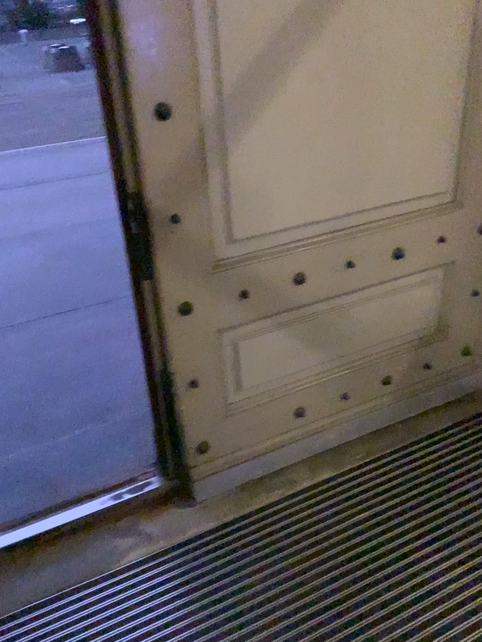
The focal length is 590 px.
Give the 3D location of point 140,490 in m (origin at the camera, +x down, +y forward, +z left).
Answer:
(0.55, 1.95, 0.33)

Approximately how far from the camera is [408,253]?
1.93m

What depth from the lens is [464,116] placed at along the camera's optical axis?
1.79 metres

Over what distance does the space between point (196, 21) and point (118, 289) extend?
215 centimetres

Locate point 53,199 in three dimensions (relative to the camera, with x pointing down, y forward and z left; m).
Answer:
(-1.00, 4.90, 1.55)

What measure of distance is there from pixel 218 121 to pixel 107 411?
1.31 meters

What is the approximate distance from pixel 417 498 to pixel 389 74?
130cm

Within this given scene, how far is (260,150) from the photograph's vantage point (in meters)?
1.56

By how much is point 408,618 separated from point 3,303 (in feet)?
8.58

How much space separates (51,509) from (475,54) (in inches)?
74.9

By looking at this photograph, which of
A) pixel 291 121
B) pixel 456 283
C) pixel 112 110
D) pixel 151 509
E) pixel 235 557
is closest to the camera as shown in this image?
pixel 112 110

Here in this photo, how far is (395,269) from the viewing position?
76.5 inches

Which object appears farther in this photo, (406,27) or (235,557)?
(235,557)

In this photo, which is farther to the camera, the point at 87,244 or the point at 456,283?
the point at 87,244

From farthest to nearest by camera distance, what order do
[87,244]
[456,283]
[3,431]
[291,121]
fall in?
[87,244] > [3,431] > [456,283] > [291,121]

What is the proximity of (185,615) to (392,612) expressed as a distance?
21.6 inches

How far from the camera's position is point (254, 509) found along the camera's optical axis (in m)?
1.92

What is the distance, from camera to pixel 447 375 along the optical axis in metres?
2.28

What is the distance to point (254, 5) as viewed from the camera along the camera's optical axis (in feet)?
4.53

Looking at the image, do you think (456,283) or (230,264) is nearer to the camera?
(230,264)

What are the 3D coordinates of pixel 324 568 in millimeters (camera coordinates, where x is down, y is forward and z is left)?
(710, 1713, -241)

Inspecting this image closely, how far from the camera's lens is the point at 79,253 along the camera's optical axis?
3.85 metres

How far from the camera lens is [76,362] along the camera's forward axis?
106 inches
